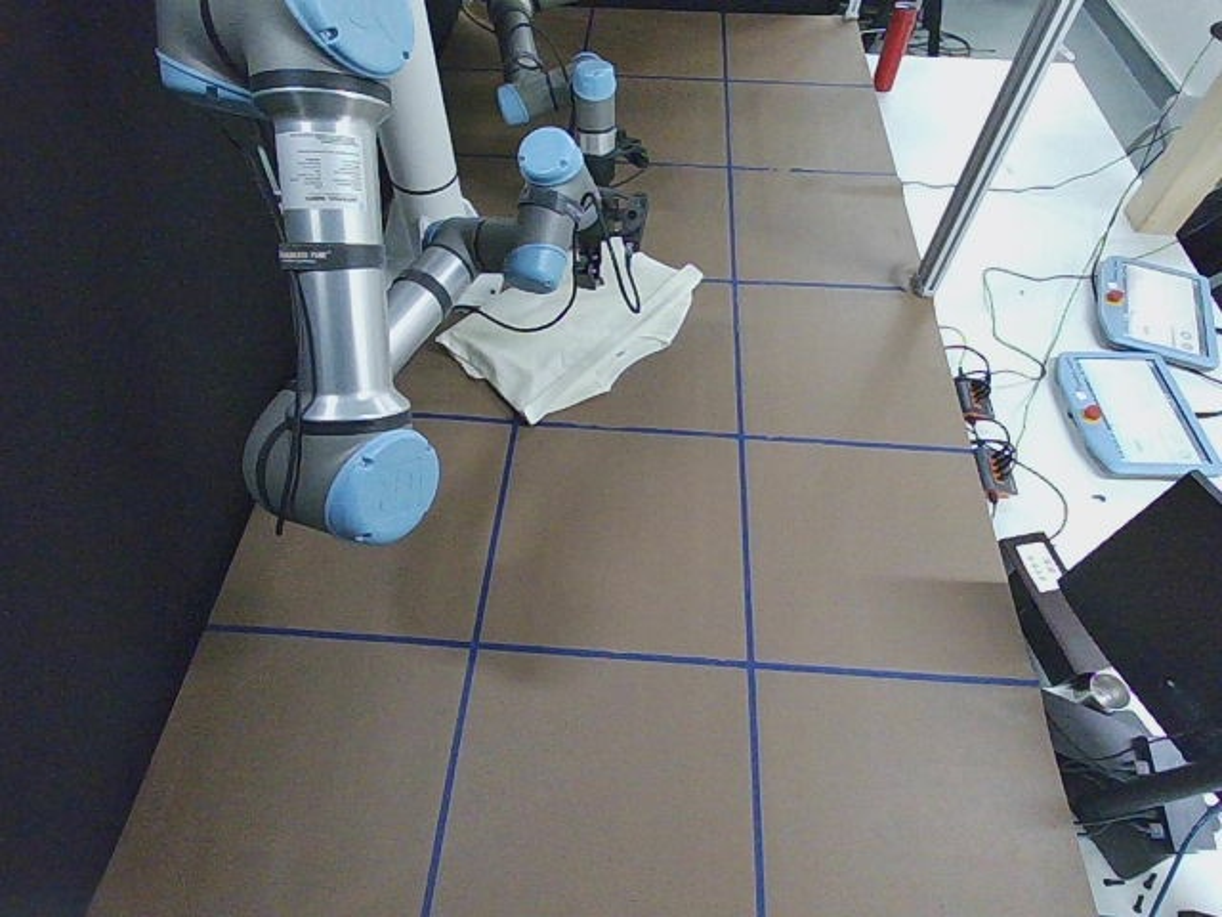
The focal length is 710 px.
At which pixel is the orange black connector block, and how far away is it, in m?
(974, 394), 1.374 m
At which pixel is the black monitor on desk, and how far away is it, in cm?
(1148, 595), 86.8 cm
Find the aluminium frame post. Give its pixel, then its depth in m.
(1032, 60), 1.046 m
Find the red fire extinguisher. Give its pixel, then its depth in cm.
(898, 31), 196.1 cm
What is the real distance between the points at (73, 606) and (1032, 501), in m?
1.470
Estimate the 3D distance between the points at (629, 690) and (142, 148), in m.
0.944
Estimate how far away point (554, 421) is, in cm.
125.1
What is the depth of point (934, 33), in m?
2.847
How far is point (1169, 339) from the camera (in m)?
1.467
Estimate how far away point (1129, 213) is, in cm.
173.4
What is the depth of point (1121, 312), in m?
1.504
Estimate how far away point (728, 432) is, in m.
1.238
